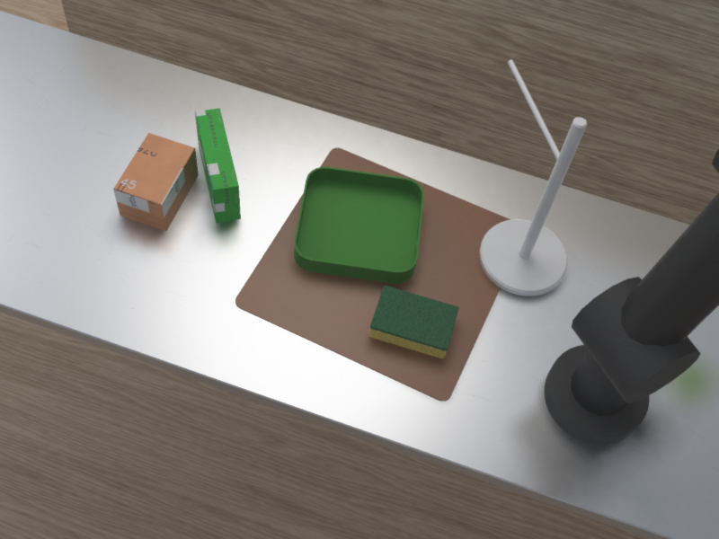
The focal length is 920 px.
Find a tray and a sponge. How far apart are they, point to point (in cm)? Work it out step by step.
Tray: pixel (359, 225), depth ≈ 142.9 cm
Sponge: pixel (413, 322), depth ≈ 131.2 cm
Gap in the image plane ≈ 16.4 cm
Depth gap = 142.9 - 131.2 = 11.7 cm
Distance = √(gap in the image plane² + depth gap²) = √(16.4² + 11.7²) = 20.1 cm
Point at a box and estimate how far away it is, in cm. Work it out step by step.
Location: (217, 165)
Edge pixels: (206, 110), (231, 220)
Size in pixels = √((231 - 206)² + (220 - 110)²) = 113 px
True size ≈ 17.6 cm
Distance from the camera = focal length · true size / size in pixels = 920 · 17.6 / 113 = 143.3 cm
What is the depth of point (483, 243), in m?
1.42
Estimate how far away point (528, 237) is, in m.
1.36
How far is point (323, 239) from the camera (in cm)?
141.0
